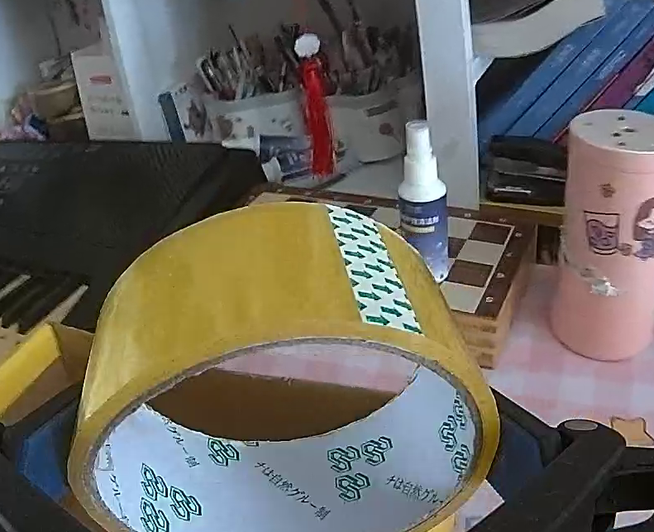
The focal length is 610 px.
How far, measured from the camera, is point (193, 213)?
1.867 ft

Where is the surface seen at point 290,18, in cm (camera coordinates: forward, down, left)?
(78.8, -33.4, 4.6)

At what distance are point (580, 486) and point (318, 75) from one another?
51.0cm

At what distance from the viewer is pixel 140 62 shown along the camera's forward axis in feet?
2.31

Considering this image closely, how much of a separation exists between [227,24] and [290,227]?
80.8cm

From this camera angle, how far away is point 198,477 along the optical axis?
0.423 feet

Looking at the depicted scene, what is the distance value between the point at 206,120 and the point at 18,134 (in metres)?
0.32

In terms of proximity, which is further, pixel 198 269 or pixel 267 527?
pixel 267 527

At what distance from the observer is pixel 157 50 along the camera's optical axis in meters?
0.72

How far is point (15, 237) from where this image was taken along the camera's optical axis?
60.0cm

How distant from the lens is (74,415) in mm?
104

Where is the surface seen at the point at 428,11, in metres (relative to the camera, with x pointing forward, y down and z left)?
(0.444, -0.194, -0.081)

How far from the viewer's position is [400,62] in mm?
693

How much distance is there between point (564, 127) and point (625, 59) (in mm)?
86

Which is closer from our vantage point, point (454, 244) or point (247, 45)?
point (454, 244)

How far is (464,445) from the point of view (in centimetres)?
11.4

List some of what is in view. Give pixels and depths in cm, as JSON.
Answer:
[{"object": "black keyboard", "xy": [12, 224], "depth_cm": 62.2}, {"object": "small spray bottle", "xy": [422, 199], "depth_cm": 39.7}, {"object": "pink canister", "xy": [620, 241], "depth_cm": 35.7}, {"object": "yellow tape roll", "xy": [277, 381], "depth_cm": 27.1}, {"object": "chessboard", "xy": [484, 257], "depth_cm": 45.6}]
